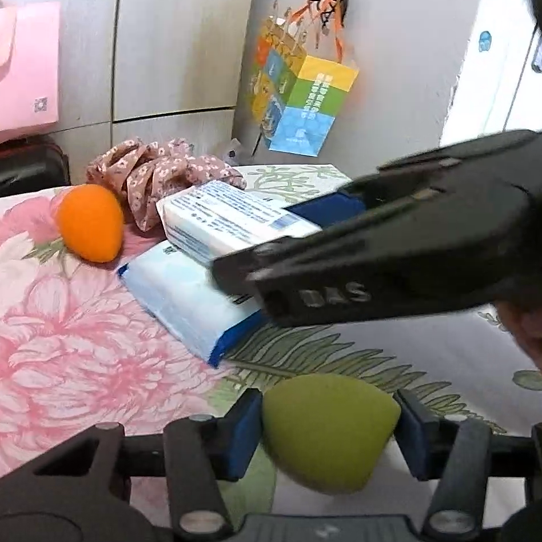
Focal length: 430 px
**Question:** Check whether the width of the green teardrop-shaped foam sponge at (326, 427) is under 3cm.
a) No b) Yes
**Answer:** a) No

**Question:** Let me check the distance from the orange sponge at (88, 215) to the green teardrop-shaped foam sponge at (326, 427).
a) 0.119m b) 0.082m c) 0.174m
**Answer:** c) 0.174m

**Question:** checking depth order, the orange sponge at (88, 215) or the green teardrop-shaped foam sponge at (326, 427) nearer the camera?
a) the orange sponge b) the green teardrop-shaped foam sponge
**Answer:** b) the green teardrop-shaped foam sponge

